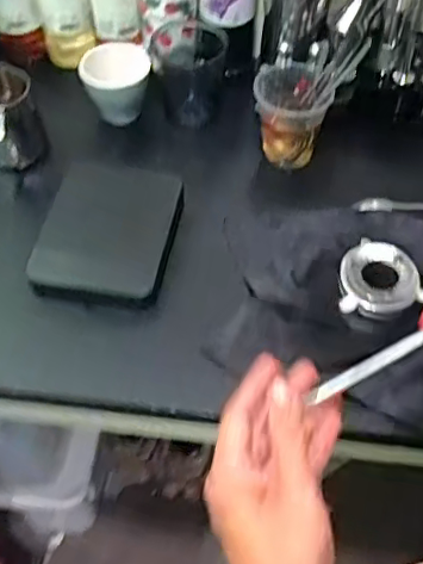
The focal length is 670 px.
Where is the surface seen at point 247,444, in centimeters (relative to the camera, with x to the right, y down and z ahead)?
(2.3, 9.9, 42.4)

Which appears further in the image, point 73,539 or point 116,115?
point 73,539

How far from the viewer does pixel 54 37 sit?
0.834m

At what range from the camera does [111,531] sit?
1.470m

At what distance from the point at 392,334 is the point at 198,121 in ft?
1.174

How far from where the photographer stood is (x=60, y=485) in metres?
1.288

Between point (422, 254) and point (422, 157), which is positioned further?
point (422, 157)

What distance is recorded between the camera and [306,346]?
63.0cm

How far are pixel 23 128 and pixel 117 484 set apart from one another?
977mm

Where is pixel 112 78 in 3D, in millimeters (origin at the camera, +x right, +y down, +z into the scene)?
(-112, -230, 748)

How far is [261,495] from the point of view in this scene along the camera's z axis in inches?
15.52

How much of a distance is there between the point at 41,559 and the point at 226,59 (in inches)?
44.54

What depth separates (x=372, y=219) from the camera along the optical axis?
28.36 inches

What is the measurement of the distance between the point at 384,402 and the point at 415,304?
95mm

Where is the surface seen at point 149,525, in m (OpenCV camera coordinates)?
(-0.129, 0.513, 1.489)

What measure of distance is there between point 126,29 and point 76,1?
0.215 ft

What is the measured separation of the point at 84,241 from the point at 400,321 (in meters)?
0.317

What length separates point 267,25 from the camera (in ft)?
2.598

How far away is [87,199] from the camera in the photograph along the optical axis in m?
0.658

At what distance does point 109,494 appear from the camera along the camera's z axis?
1.529 m

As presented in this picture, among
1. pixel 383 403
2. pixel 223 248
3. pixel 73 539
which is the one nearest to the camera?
pixel 383 403

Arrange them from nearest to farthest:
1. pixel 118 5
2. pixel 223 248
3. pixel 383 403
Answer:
pixel 383 403
pixel 223 248
pixel 118 5

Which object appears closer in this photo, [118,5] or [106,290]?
[106,290]
